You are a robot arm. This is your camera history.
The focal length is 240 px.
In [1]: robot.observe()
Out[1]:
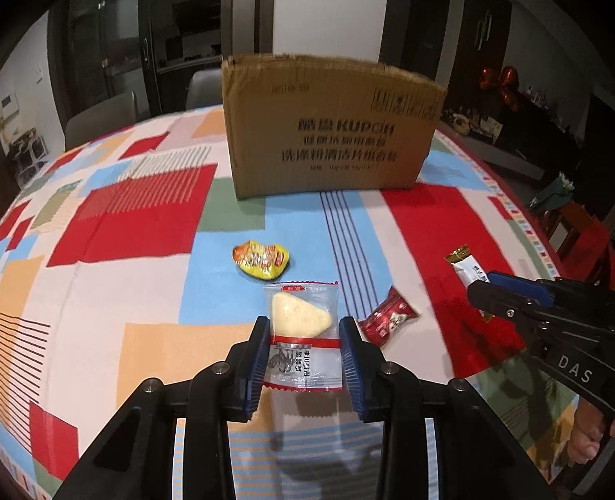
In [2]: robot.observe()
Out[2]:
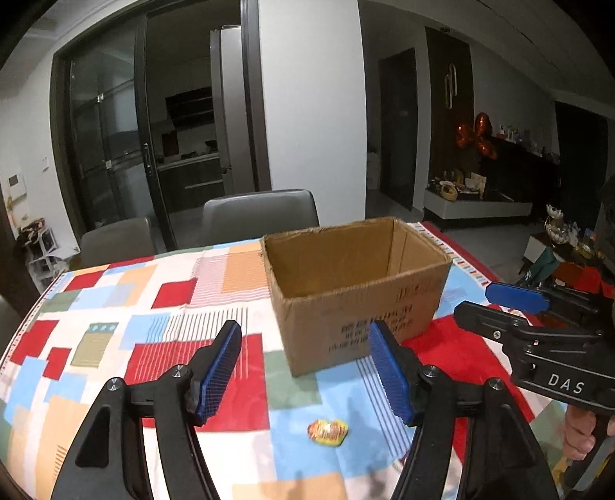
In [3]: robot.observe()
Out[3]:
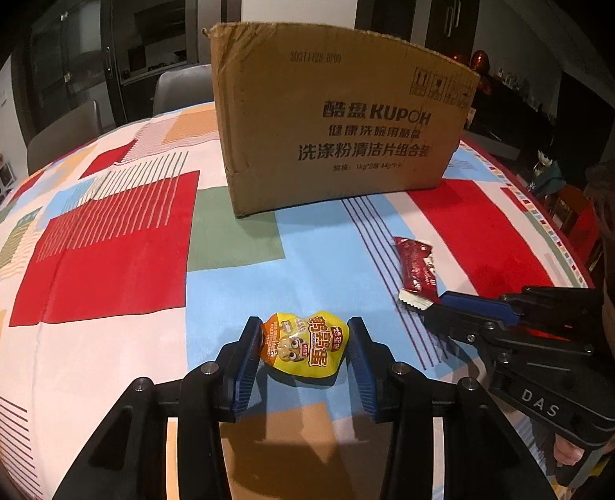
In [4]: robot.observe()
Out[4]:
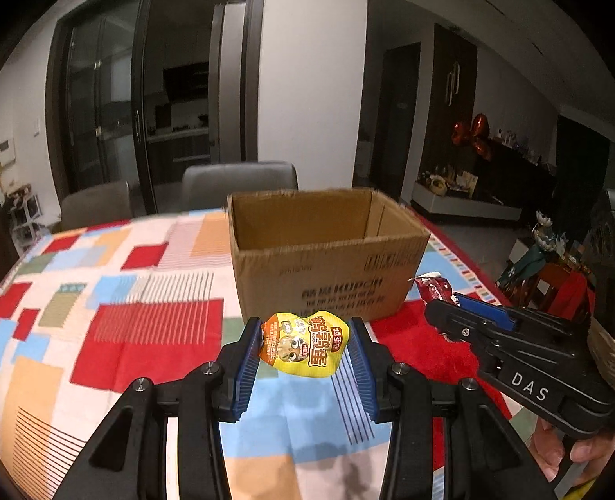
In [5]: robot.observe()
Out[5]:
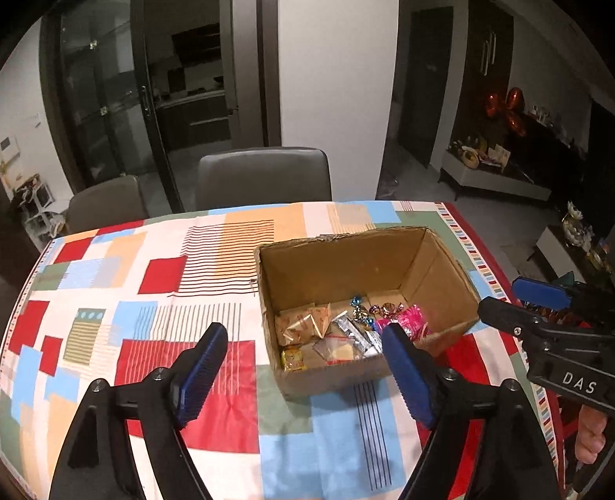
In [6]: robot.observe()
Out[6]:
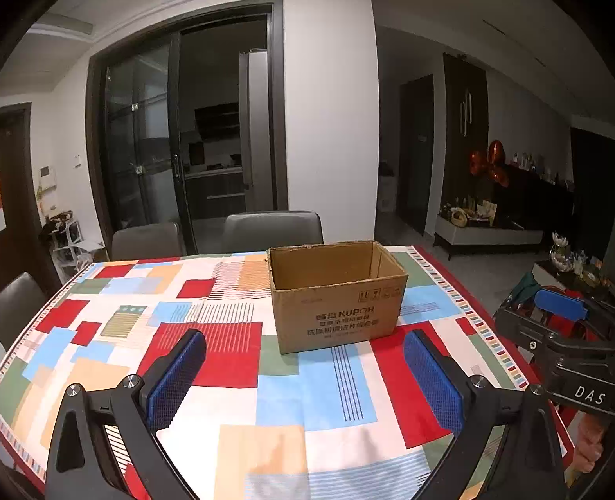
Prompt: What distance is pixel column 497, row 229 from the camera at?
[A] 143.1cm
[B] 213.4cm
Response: B

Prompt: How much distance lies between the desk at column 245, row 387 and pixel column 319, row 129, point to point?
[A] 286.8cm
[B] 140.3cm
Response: B

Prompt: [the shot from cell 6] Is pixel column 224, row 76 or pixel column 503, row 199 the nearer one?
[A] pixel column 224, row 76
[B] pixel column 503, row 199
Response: B

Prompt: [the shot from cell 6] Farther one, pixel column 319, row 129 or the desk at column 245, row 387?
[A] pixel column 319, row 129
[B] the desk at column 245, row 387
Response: A

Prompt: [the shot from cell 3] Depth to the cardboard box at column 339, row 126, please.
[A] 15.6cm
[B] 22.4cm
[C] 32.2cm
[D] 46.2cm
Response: A

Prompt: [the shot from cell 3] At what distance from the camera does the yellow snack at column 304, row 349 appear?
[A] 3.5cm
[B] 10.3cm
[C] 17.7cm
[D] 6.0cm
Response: B

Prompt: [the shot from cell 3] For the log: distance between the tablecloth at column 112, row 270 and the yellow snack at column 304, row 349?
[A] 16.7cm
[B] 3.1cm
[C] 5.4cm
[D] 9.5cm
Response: A

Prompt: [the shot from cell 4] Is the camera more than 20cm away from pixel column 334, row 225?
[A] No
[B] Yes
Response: B

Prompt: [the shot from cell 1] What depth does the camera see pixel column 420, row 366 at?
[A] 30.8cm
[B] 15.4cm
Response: B

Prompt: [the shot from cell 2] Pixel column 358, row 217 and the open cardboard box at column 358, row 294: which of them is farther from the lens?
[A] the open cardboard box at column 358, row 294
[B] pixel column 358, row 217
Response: B

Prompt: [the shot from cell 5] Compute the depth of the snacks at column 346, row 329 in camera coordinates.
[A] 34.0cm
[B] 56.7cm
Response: A

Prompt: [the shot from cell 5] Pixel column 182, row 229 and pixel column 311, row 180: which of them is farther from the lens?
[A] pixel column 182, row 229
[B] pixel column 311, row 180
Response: B

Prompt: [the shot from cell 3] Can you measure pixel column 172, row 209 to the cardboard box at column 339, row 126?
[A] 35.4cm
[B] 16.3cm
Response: B

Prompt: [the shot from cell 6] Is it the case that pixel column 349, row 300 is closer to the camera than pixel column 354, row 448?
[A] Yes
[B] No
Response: B

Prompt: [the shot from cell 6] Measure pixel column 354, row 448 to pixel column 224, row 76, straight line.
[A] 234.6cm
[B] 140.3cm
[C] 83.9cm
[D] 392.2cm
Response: D

